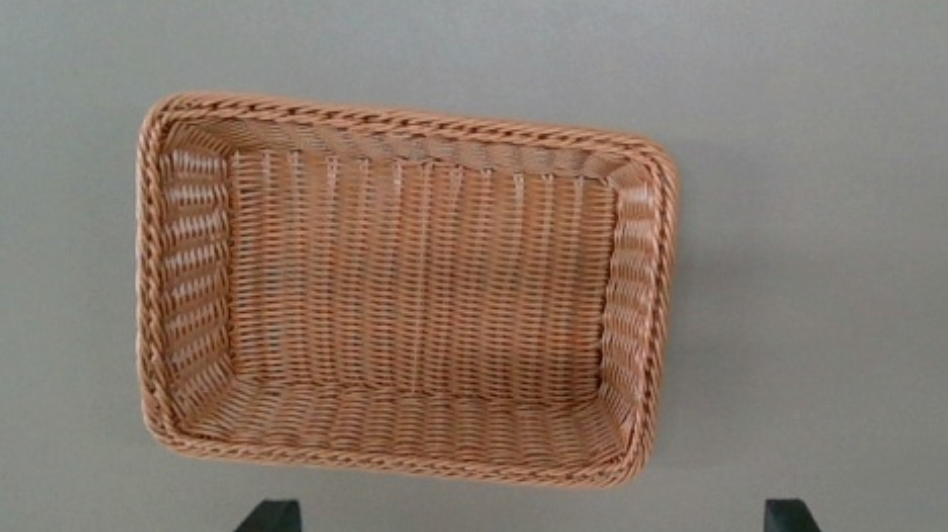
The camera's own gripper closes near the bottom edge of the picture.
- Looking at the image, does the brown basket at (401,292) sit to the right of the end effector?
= no
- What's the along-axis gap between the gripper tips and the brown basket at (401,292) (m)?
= 0.401
